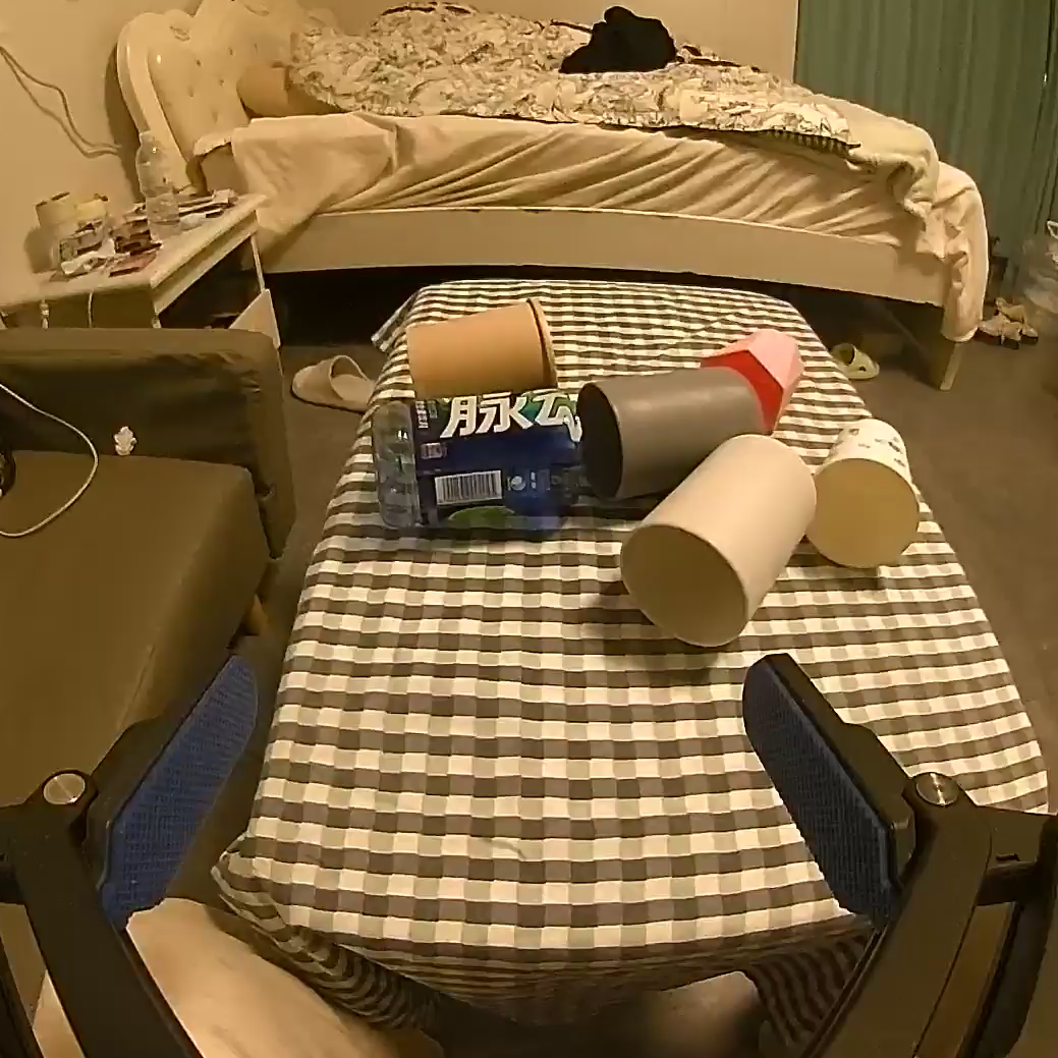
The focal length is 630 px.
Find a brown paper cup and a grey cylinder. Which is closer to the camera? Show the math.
Brown paper cup: at (501, 348), depth ≈ 37.8 cm
Grey cylinder: at (649, 427), depth ≈ 33.4 cm
Depths: 33.4 < 37.8
Closer to the camera: grey cylinder
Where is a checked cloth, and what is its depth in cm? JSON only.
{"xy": [518, 803], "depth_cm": 23.6}
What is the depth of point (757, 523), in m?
0.272
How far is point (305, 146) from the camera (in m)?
1.231
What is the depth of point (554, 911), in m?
0.199
